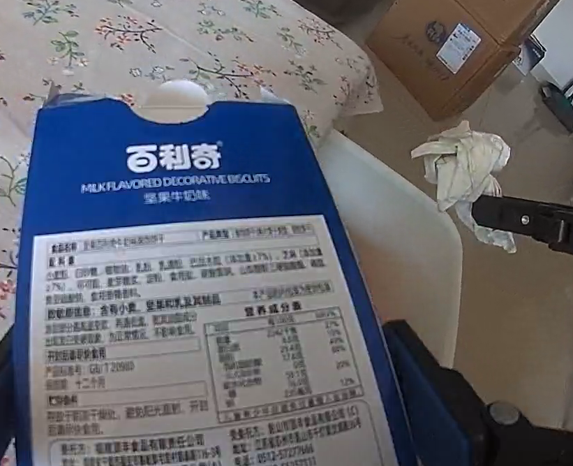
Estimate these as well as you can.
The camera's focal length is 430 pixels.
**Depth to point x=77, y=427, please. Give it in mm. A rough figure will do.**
75mm

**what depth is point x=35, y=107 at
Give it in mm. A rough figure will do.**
222mm

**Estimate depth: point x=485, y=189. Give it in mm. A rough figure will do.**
239mm

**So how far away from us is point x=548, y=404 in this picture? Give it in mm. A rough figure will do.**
831mm

